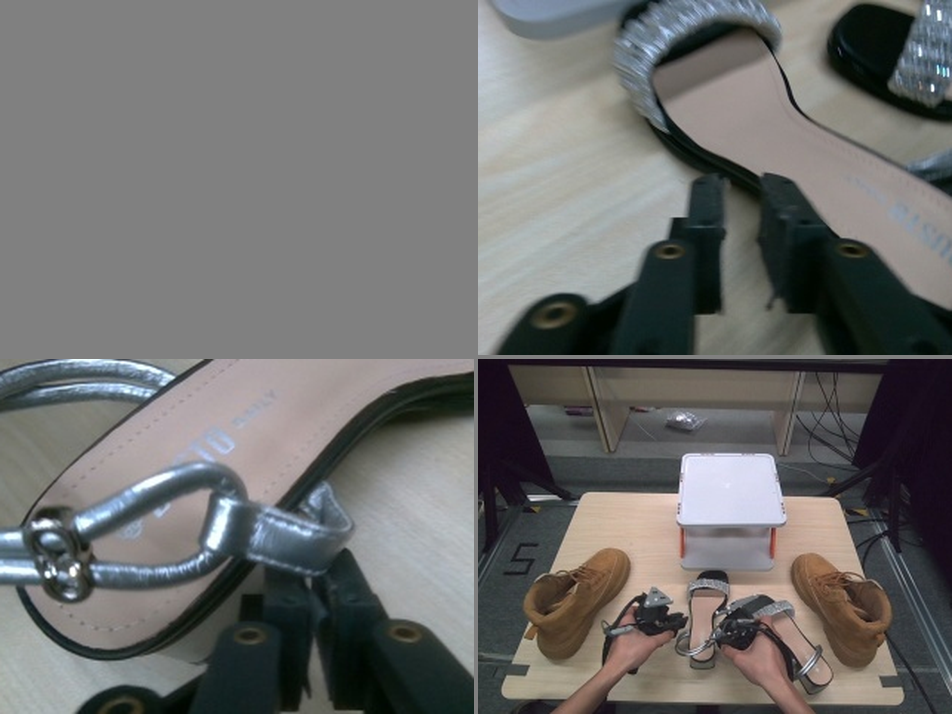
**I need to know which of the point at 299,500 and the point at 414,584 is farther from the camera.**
The point at 414,584

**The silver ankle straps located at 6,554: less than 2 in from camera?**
No

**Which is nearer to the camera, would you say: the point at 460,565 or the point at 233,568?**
The point at 233,568

